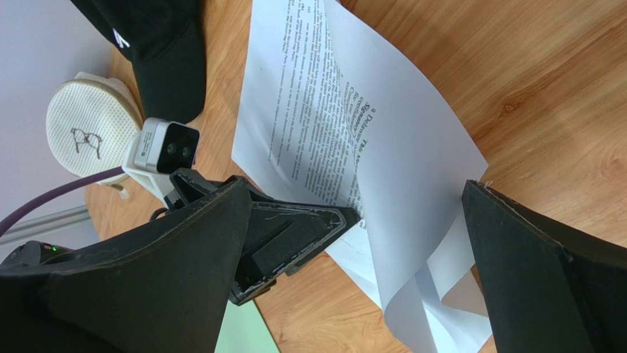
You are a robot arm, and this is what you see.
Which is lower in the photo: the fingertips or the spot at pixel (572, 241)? The spot at pixel (572, 241)
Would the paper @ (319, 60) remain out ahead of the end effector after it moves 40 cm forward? No
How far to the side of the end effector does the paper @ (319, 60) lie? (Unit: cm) 2.9 cm to the left
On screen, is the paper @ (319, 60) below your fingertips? No
